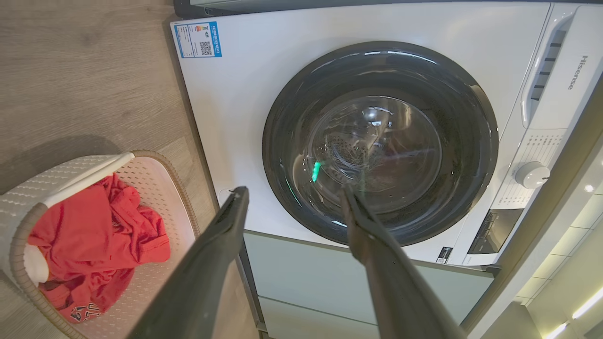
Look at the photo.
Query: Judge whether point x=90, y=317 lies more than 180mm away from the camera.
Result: yes
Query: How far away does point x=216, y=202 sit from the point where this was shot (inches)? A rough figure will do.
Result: 31in
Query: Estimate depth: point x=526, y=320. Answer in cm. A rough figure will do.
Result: 119cm
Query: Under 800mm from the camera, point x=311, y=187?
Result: yes
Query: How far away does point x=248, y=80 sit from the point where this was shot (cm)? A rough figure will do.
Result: 51cm
